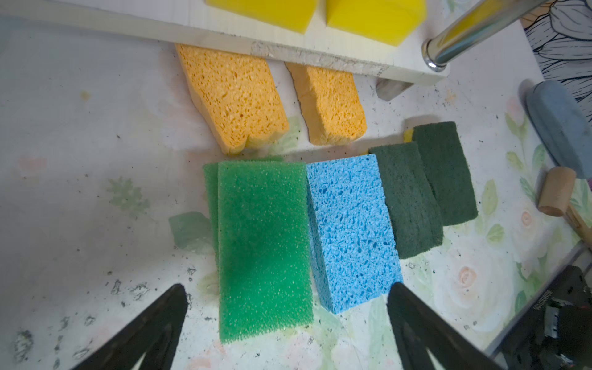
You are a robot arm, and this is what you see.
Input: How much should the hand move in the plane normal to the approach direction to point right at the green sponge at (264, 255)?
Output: left 0.7 inches, down 1.0 inches
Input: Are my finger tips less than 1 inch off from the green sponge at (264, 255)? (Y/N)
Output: N
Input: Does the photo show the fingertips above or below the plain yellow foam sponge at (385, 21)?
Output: below
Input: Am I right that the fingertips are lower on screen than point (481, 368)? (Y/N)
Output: N
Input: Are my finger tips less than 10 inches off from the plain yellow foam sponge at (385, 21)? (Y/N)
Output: Y
